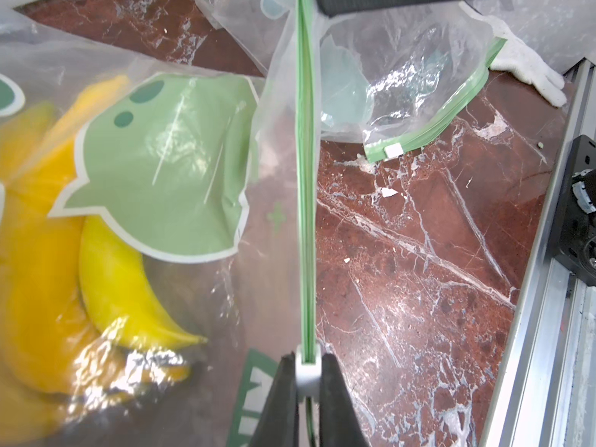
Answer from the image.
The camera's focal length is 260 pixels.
Of the spot at pixel (205, 229) and the slider at (306, 369), the one nearer the lens is the slider at (306, 369).
The estimated depth of the spot at pixel (510, 325) from the camera is 0.214 metres.
For the spot at pixel (467, 377) versus the spot at pixel (7, 313), closer to the camera is the spot at pixel (7, 313).
The distance from the camera to the spot at pixel (129, 191) is 0.127 metres.
Measured from the camera, the spot at pixel (351, 216) is 0.222 metres away.
